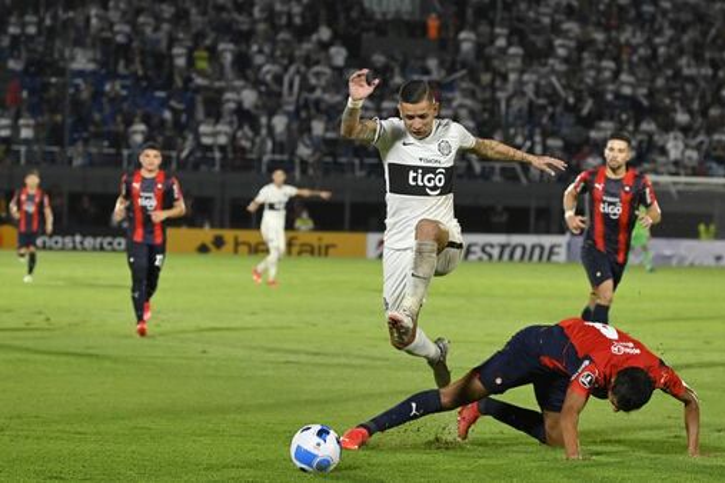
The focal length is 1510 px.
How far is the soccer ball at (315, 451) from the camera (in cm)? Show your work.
Opposite edges: (289, 448), (341, 448)
Physical size ≈ 30.1 cm
Size in pixels = 341 - 289 = 52 px
Depth = focal length * physical size / size in pixels = 1510 * 30.1 / 52 = 874.1 cm
